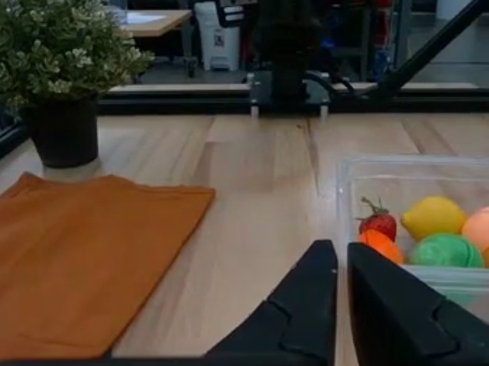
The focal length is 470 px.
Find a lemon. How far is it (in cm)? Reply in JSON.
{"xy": [436, 216], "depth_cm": 37.8}
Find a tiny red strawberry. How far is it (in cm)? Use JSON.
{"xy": [381, 223], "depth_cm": 36.7}
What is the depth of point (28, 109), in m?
0.486
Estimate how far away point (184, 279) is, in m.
0.368
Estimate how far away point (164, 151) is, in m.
0.606
